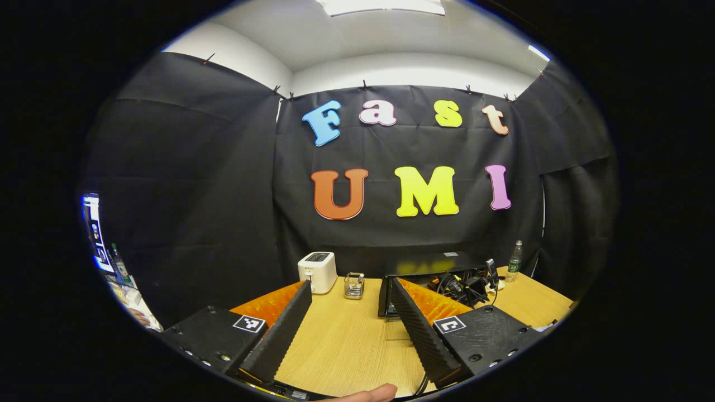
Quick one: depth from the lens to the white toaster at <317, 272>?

60.5 centimetres.

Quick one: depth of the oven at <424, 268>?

46.3 centimetres.

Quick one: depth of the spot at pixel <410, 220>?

83.7 centimetres.

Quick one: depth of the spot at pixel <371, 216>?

87.3 centimetres.

